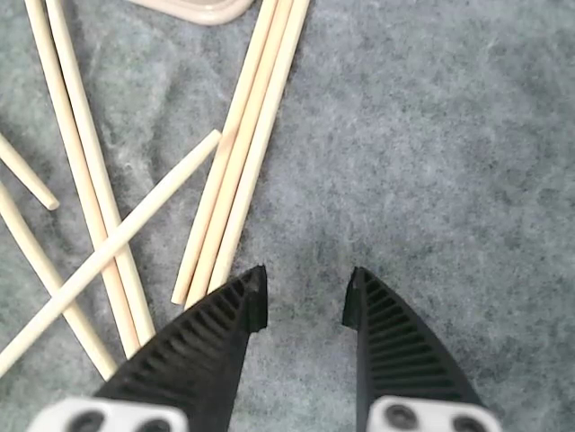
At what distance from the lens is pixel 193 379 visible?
0.275ft

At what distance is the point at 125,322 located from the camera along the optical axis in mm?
139

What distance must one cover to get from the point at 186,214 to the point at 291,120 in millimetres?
51

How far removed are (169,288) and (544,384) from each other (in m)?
0.127

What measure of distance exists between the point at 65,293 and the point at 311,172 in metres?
0.097

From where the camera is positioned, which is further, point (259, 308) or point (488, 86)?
point (488, 86)

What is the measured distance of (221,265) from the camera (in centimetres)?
13.8

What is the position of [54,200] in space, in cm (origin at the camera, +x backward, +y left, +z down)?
(-15.1, 9.0, -0.6)

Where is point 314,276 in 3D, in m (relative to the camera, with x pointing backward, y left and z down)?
(-0.139, -0.006, 0.021)

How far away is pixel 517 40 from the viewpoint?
138 mm

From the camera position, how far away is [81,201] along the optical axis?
0.147m

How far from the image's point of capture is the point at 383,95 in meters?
0.142

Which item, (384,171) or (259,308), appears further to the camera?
(384,171)

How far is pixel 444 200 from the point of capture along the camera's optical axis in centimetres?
13.7

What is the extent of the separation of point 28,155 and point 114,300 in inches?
2.67

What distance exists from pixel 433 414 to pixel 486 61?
11.7cm

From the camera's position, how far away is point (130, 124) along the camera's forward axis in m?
0.152

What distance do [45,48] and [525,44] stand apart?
0.176 metres

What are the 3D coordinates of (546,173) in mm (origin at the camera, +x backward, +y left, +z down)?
(-133, -82, -14)

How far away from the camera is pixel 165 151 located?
149 millimetres
